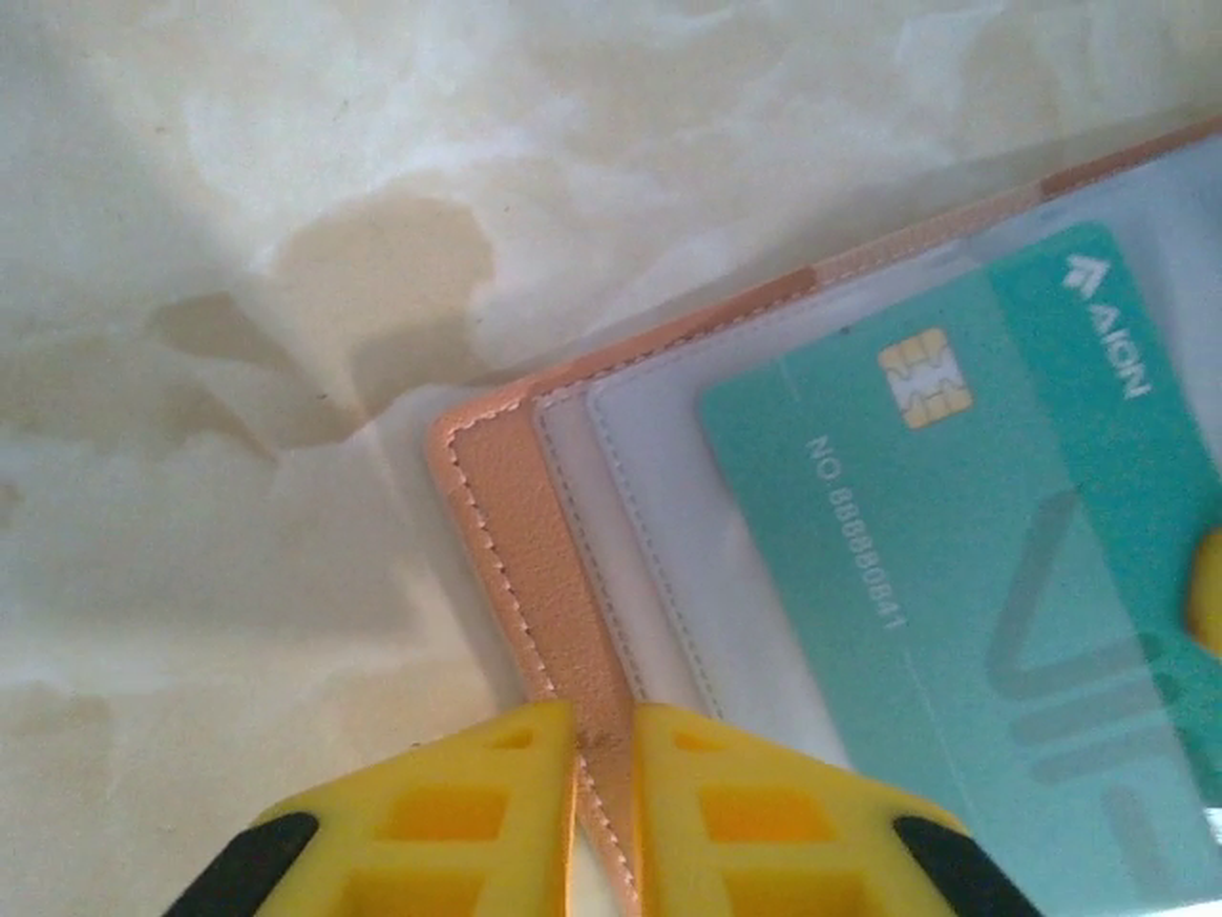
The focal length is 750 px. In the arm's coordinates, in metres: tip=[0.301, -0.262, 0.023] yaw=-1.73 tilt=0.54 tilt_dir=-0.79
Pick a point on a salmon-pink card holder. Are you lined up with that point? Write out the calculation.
Salmon-pink card holder: pixel (526, 575)
Where the gripper would land: (589, 722)
Error right in the picture: about -0.008 m
Error up in the picture: about 0.020 m
Picture right, in the arm's axes = (cos(yaw), sin(yaw)) = (cos(-1.73), sin(-1.73)) = (-0.159, -0.987)
Picture up, in the arm's axes = (-sin(yaw), cos(yaw)) = (0.987, -0.159)
Move = error right * picture right + error up * picture up = -0.008 * (-0.159, -0.987) + 0.020 * (0.987, -0.159) = (0.021, 0.005) m
New position = tip + move = (0.301, -0.262) + (0.021, 0.005) = (0.322, -0.257) m
Distance to move = sqrt(0.021^2 + 0.005^2) = 0.022 m
Lined up (within 0.02 m)? 0.022 >= 0.02, so no
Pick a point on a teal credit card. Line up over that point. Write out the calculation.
Teal credit card: pixel (955, 575)
Where the gripper would land: (589, 722)
Error right in the picture: about 0.045 m
Error up in the picture: about 0.020 m
Picture right, in the arm's axes = (cos(yaw), sin(yaw)) = (cos(-1.73), sin(-1.73)) = (-0.159, -0.987)
Picture up, in the arm's axes = (-sin(yaw), cos(yaw)) = (0.987, -0.159)
Move = error right * picture right + error up * picture up = 0.045 * (-0.159, -0.987) + 0.020 * (0.987, -0.159) = (0.013, -0.048) m
New position = tip + move = (0.301, -0.262) + (0.013, -0.048) = (0.314, -0.310) m
Distance to move = sqrt(0.013^2 + (-0.048)^2) = 0.050 m
Lined up before moving (within 0.02 m)? 0.050 >= 0.02, so no
